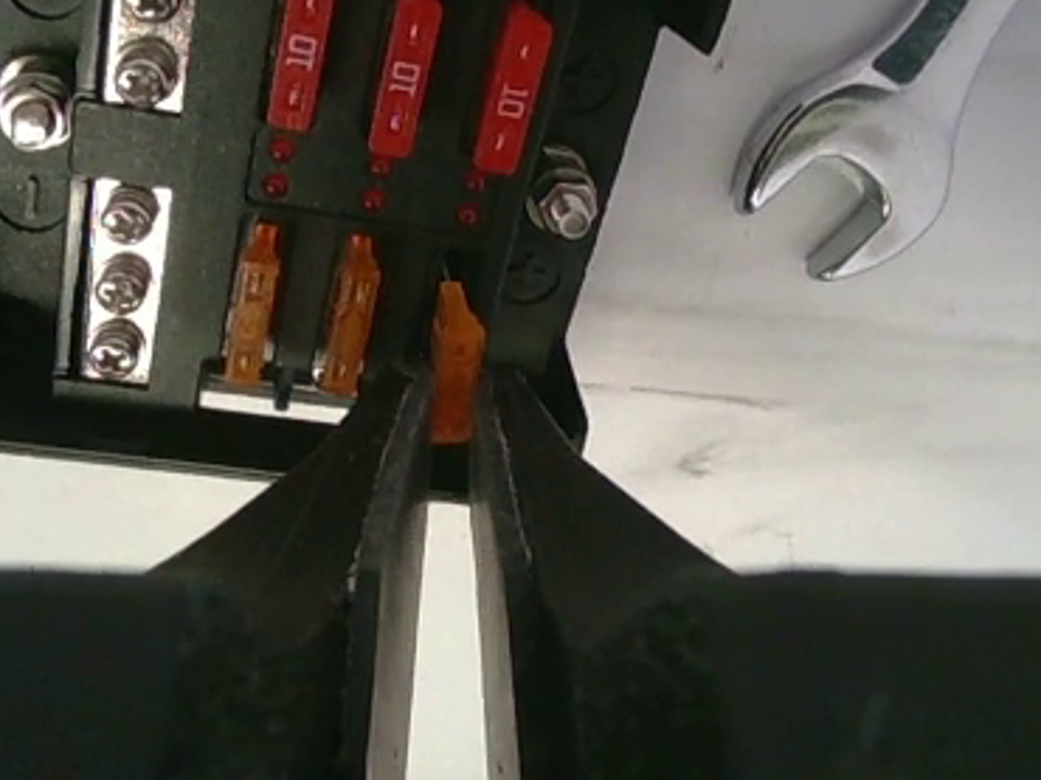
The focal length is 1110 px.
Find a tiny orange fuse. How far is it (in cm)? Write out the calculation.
Pixel: (457, 339)
Edge pixels: (456, 444), (461, 286)
Span in pixels = sqrt((461 - 456)^2 + (444 - 286)^2) = 158 px
Actual span: about 2.1 cm
Distance = focal length * actual span / span in pixels = 1110 * 2.1 / 158 = 14.8 cm
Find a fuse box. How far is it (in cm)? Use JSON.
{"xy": [313, 57], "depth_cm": 12.7}
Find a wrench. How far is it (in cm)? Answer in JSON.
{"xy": [884, 114], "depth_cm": 16.6}
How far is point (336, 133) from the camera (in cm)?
13.7
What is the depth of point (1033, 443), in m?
0.206
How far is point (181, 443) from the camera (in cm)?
15.0
